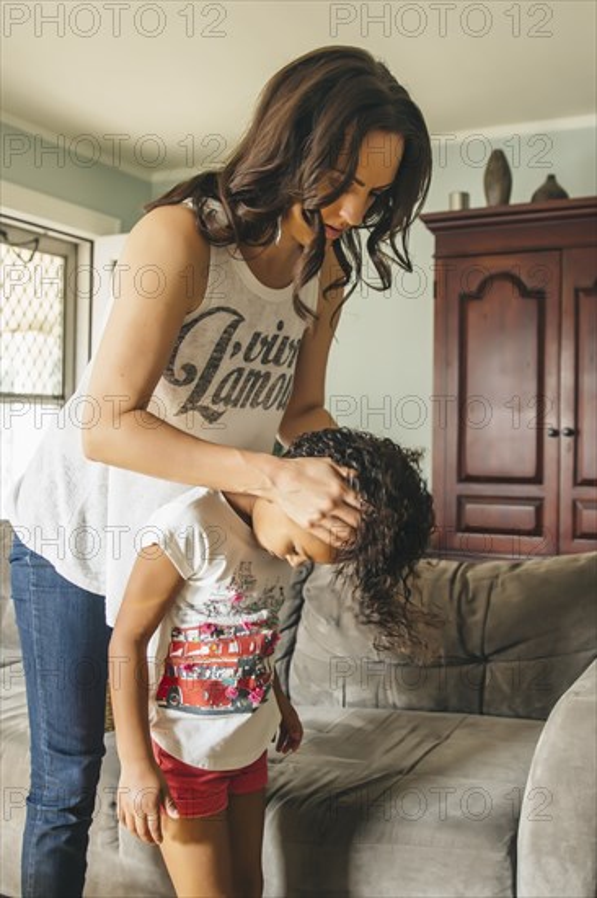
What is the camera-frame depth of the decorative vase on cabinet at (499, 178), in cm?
367.8
